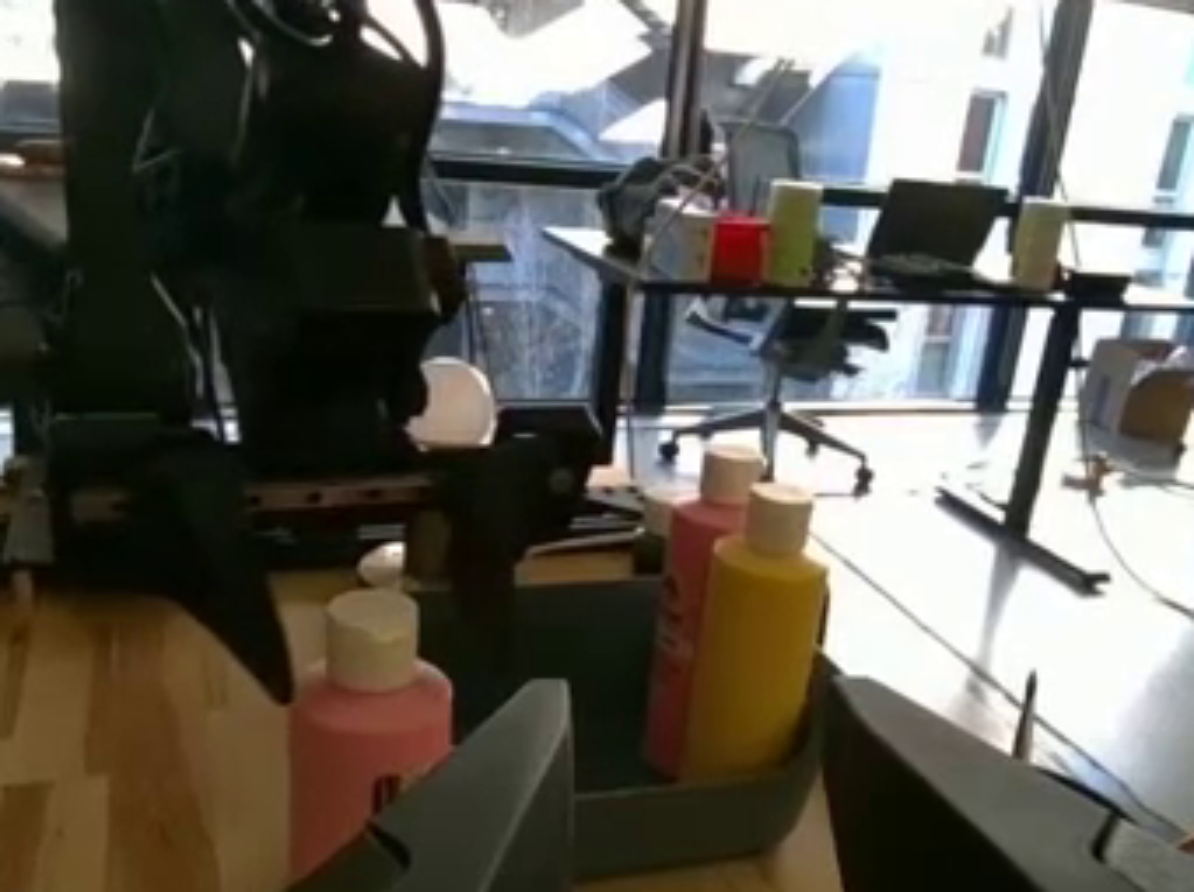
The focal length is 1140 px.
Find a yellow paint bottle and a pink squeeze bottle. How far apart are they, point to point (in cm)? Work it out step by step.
Yellow paint bottle: at (754, 634), depth ≈ 47.1 cm
Pink squeeze bottle: at (709, 519), depth ≈ 50.5 cm
Offset across the image ≈ 5.1 cm
Depth offset = 50.5 - 47.1 = 3.4 cm
Distance = √(offset across the image² + depth offset²) = √(5.1² + 3.4²) = 6.1 cm
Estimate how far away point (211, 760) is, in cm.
53.4
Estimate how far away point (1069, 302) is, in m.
2.820
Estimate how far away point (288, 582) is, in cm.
72.3
